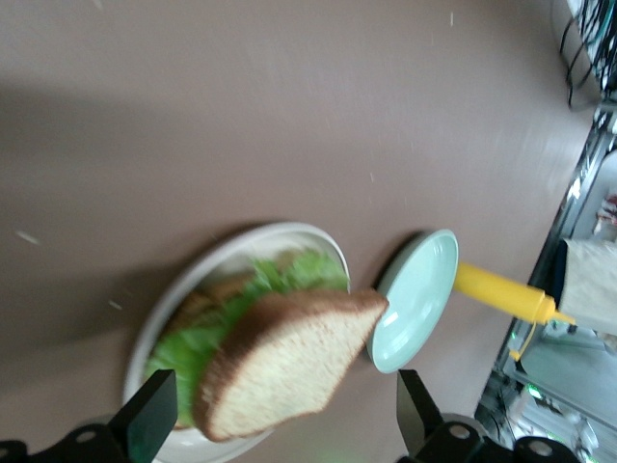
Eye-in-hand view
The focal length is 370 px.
[request] How far is it from the spot at [521, 207] over to the spot at [143, 42]?
Options: 2.834 m | 1.576 m | 5.095 m | 0.876 m
[reply] 0.876 m
[request] What's the straight distance from the spot at [81, 70] over to the spot at [352, 67]?
Options: 0.125 m | 0.195 m | 0.302 m | 0.468 m
[reply] 0.195 m
[request] How far apart, point to point, are the spot at [195, 142] and the spot at [332, 75]?
Options: 0.059 m | 0.528 m | 0.255 m | 0.123 m
[reply] 0.123 m
[request] For this image, determine the depth of the spot at [332, 75].
Options: 0.281 m | 0.427 m | 0.185 m | 0.649 m
[reply] 0.281 m
[request] Distance from camera to the spot at [143, 42]: does it exceed 0.23 m?
Options: No | Yes
[reply] No
[request] Along the camera's depth axis, how much farther is the spot at [484, 95] than the spot at [352, 67]?
Options: 0.197 m | 0.360 m | 0.108 m
[reply] 0.197 m
[request] Who's closer to the camera, the spot at [81, 70] or the spot at [195, 142]?
Options: the spot at [195, 142] | the spot at [81, 70]
[reply] the spot at [81, 70]
